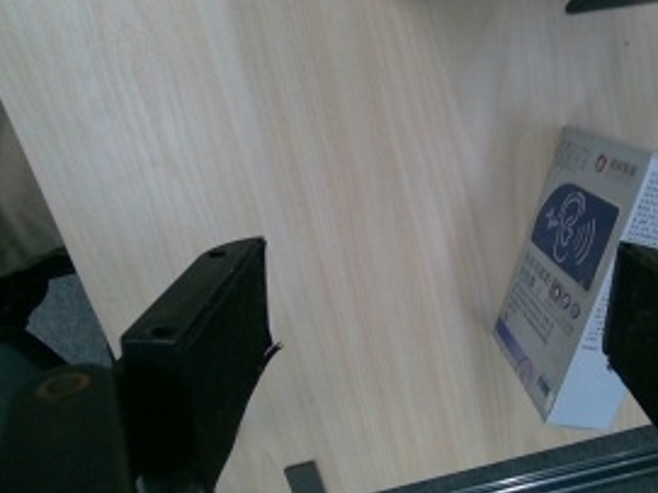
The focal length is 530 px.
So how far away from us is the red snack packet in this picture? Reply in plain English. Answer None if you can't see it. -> None
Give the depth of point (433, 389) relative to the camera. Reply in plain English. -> Looking through the camera, point (433, 389) is about 13.5in away.
